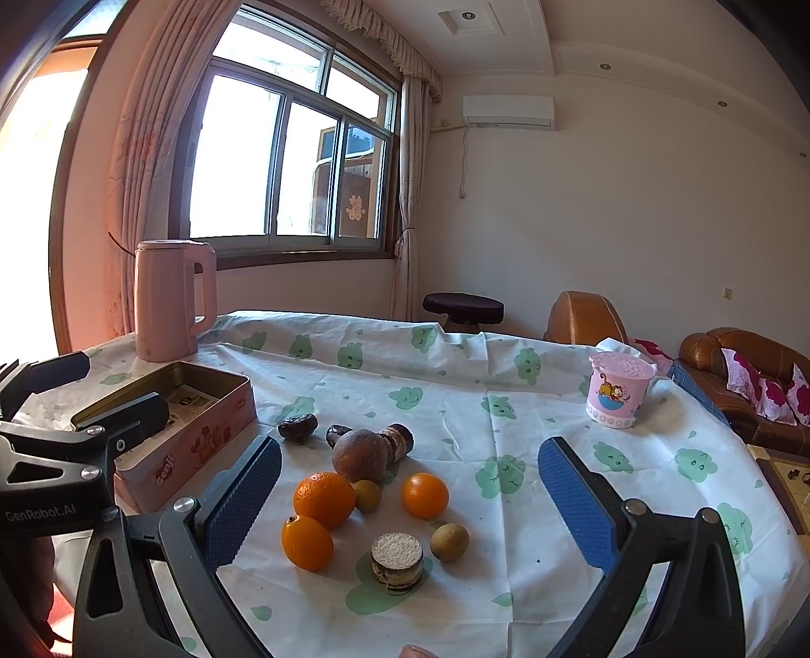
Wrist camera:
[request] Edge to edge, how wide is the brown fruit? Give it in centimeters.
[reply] Roughly 5.0 cm
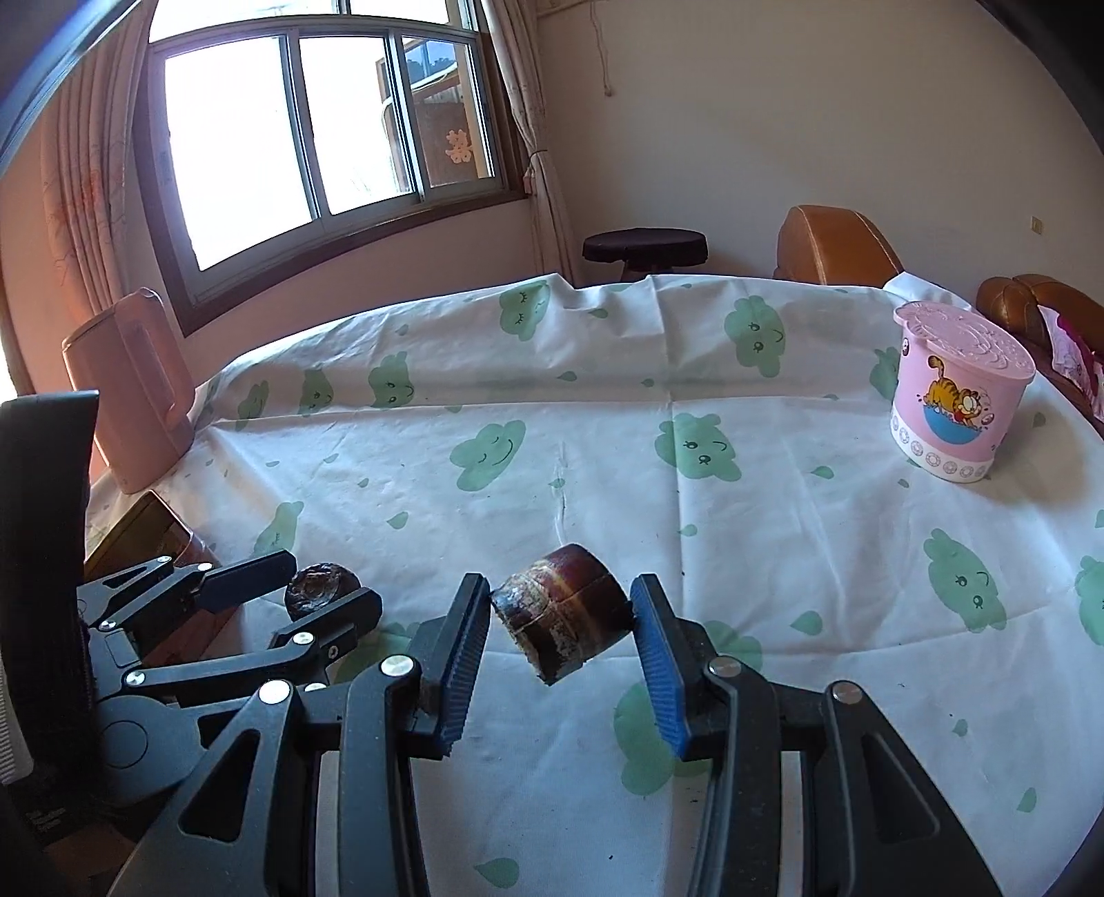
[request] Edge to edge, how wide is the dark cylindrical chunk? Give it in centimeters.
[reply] Roughly 3.2 cm
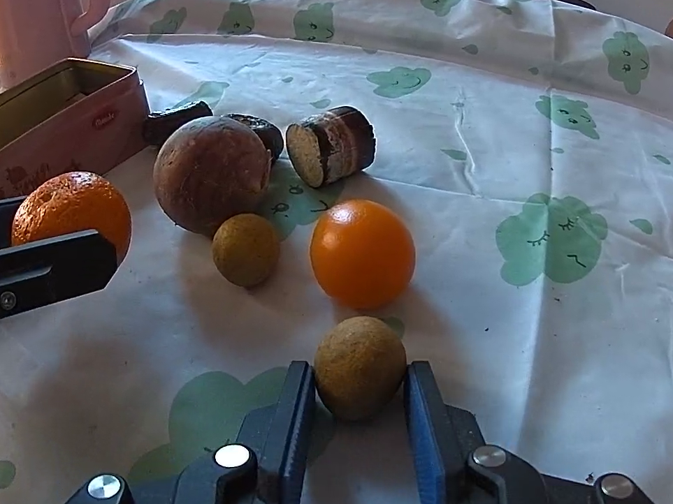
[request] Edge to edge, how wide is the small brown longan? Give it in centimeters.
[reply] Roughly 2.8 cm
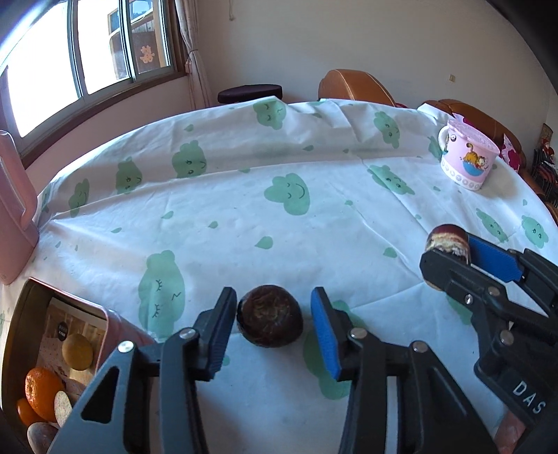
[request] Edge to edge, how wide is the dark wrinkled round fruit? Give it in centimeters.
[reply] Roughly 3.5 cm
